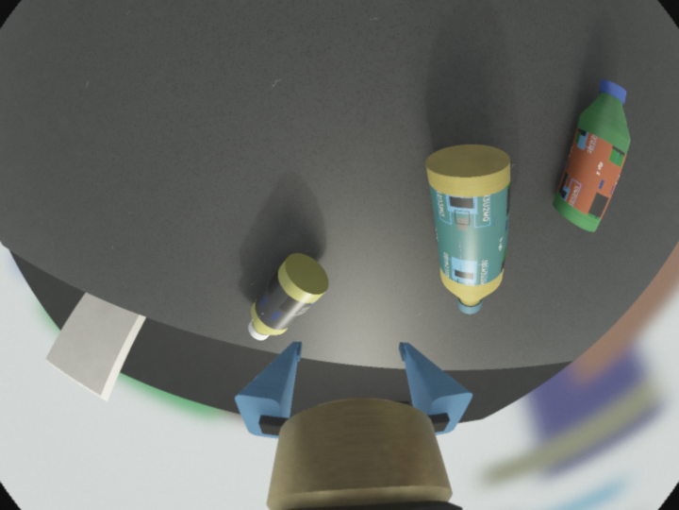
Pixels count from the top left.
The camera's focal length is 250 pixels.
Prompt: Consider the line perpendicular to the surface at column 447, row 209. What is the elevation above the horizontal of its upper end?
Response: 33°

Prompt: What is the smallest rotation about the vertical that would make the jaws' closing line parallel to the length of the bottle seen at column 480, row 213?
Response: 70°

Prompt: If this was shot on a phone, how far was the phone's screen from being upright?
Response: 51°

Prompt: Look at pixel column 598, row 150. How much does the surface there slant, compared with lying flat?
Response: 57°

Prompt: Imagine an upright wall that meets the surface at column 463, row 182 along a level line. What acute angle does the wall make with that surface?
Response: 59°

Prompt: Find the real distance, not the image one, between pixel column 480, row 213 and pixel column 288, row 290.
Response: 177 mm

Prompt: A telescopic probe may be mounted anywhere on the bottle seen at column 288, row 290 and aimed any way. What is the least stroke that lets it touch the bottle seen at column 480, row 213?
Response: 114 mm

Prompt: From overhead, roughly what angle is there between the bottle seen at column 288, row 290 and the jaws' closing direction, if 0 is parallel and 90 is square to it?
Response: 55°

